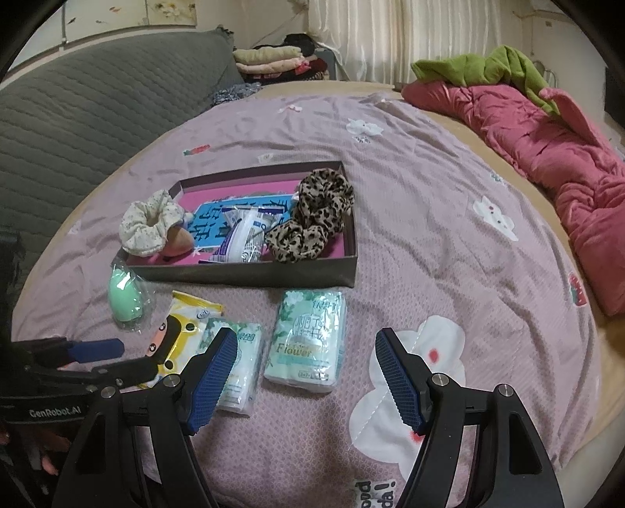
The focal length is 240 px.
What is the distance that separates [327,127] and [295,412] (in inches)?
23.47

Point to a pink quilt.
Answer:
(547, 145)

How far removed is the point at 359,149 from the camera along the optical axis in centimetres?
42.9

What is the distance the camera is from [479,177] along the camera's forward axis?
36.3 cm

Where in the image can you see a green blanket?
(484, 66)

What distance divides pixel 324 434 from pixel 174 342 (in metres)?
0.152

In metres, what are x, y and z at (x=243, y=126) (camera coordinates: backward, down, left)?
(-0.590, -0.406, 0.186)

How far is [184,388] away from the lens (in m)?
0.068

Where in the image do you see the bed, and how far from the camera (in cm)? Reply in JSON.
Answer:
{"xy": [429, 242], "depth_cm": 26.2}

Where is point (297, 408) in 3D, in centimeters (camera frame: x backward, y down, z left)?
(-16.1, 10.6, 0.8)

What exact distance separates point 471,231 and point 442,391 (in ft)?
0.923

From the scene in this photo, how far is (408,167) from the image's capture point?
37.7cm

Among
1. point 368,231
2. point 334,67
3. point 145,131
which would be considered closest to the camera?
point 368,231

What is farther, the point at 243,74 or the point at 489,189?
the point at 243,74

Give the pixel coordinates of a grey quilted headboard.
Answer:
(78, 117)

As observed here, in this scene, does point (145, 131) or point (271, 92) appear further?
point (271, 92)

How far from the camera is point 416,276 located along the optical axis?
9.26 inches

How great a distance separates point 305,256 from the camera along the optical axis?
0.632 feet

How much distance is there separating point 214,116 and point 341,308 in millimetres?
875

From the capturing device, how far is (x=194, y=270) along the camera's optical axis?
8.78 inches

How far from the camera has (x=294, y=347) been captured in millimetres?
172
